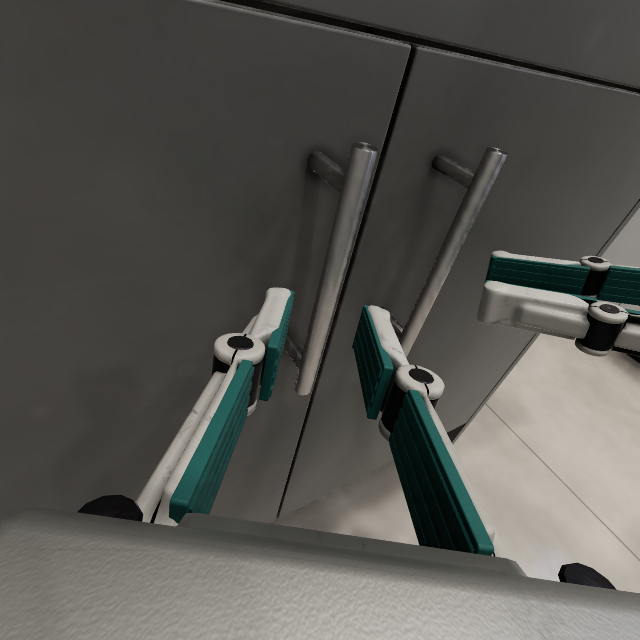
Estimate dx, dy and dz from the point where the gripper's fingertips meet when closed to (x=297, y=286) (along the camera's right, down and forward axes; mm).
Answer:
(-17, -30, 82)

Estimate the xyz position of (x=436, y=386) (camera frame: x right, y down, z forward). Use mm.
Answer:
(39, 22, 126)

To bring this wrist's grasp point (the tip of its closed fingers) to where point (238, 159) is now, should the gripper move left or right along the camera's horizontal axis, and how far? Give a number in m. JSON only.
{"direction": "left", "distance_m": 0.041}

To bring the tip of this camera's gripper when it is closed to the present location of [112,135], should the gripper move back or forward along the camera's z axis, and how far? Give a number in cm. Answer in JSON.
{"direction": "back", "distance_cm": 2.6}

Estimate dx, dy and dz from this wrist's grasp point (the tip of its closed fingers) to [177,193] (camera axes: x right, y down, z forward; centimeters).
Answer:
(-6.8, -6.6, 0.1)

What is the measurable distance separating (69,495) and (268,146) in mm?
283

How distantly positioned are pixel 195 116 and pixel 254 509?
1.523ft

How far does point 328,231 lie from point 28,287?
15.7 centimetres

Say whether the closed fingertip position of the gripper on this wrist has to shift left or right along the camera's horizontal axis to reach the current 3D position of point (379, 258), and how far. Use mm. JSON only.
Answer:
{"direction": "right", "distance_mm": 42}

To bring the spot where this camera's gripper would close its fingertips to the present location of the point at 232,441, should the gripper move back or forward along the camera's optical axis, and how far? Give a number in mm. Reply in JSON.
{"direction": "back", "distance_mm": 66}

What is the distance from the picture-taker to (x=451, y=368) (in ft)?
1.679

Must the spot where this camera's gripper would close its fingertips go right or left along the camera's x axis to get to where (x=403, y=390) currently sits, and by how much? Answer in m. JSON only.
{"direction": "right", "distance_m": 0.026}

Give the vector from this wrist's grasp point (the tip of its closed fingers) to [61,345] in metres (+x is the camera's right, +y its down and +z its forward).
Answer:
(-0.136, 0.006, 0.022)

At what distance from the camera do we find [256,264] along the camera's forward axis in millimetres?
224

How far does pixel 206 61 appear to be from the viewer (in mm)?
146

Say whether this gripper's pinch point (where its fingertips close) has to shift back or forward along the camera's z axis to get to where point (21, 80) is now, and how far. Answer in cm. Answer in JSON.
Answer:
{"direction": "back", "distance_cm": 4.8}

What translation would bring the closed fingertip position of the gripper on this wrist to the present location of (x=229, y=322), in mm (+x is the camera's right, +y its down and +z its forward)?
(-61, -6, 72)

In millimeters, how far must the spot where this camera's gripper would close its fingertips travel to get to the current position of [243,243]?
77

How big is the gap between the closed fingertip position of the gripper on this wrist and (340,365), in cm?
18.5

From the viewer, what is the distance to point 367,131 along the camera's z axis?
20.3cm
